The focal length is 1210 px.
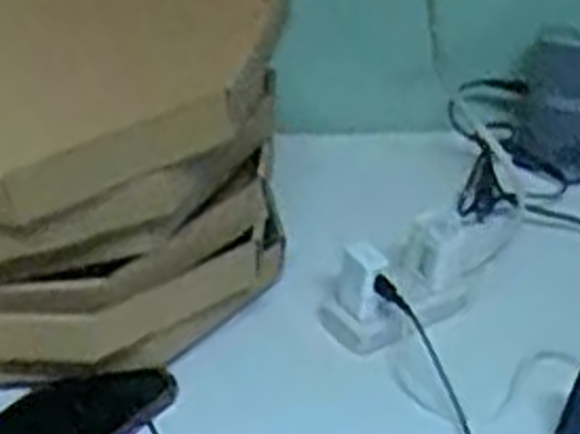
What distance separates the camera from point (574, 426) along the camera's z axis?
2.671 feet

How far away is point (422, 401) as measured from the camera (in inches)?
34.08

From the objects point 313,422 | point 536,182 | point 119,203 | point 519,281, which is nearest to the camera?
point 119,203

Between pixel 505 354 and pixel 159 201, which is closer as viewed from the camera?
pixel 159 201

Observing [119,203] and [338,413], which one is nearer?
[119,203]

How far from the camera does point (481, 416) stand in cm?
86.0

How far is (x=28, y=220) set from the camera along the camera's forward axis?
2.430 ft

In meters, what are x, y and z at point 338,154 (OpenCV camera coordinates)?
(0.046, -0.059, 1.142)

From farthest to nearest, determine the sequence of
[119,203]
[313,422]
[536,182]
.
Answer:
[536,182]
[313,422]
[119,203]

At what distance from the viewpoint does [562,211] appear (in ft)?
3.510

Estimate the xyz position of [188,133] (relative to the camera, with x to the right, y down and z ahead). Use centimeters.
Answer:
(-6.5, -5.4, 78.5)

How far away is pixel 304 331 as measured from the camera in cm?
91.5

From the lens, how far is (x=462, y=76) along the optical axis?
110.5cm

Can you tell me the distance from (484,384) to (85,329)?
29.1 cm

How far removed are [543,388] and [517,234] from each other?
0.618 ft

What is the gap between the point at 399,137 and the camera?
3.707ft

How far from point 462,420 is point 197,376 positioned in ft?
0.640

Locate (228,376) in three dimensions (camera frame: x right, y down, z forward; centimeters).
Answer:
(-4.5, 11.7, 88.4)

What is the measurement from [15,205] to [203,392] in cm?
22.0

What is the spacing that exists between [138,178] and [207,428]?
19.1 centimetres

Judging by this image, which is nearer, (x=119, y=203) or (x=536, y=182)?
(x=119, y=203)

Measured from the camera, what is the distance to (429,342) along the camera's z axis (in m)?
0.904

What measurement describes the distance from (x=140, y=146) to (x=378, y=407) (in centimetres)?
26.0
